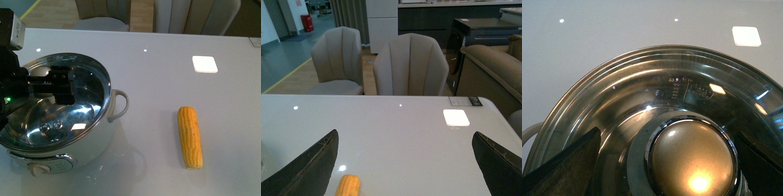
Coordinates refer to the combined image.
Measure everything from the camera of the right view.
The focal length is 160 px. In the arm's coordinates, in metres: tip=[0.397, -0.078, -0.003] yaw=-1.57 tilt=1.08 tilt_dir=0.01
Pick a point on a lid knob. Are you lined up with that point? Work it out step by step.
Lid knob: at (693, 163)
Going straight down, the gripper lands at: (666, 134)
Error right in the image ~ 0.010 m
Error up in the image ~ -0.021 m
Image right, in the arm's axes = (cos(yaw), sin(yaw)) = (cos(-1.57), sin(-1.57)) = (0.001, -1.000)
Image up, in the arm's axes = (-sin(yaw), cos(yaw)) = (1.000, 0.001)
Move = error right * image right + error up * image up = 0.010 * (0.001, -1.000) + (-0.021) * (1.000, 0.001) = (-0.021, -0.010) m
New position = tip + move = (0.397, -0.078) + (-0.021, -0.010) = (0.376, -0.088) m
Length of the move = sqrt((-0.021)**2 + (-0.010)**2) = 0.023 m
Lined up (within 0.02 m)? 0.023 >= 0.02, so no
